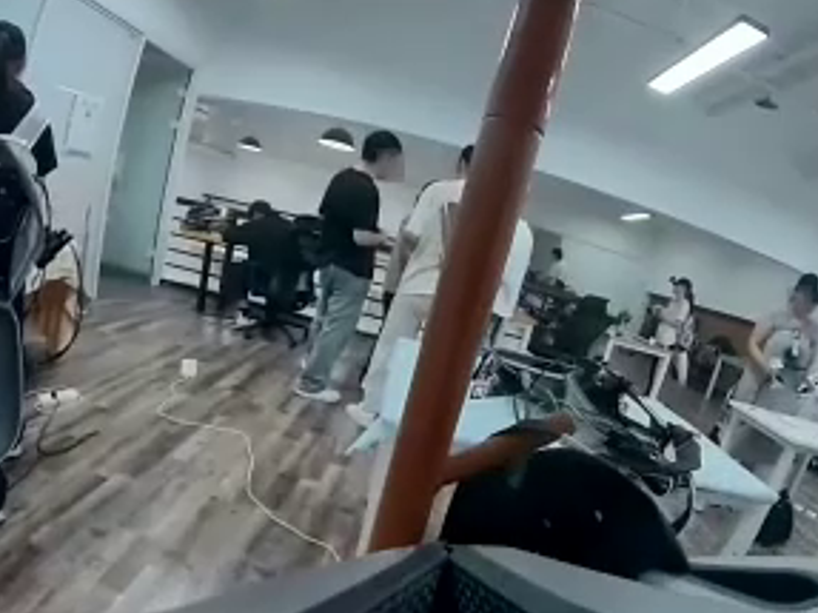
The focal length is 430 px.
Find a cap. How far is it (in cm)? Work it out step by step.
Position in the image: (562, 506)
Edges: (446, 467), (659, 508)
Span in pixels = sqrt((659 - 446)^2 + (508 - 467)^2) = 217 px
Actual span ≈ 11.5 cm
Distance = focal length * actual span / span in pixels = 430 * 11.5 / 217 = 22.8 cm
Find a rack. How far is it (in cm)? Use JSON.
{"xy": [517, 158], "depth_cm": 19.7}
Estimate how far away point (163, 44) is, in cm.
312.5
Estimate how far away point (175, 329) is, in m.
3.193
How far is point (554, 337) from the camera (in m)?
4.204
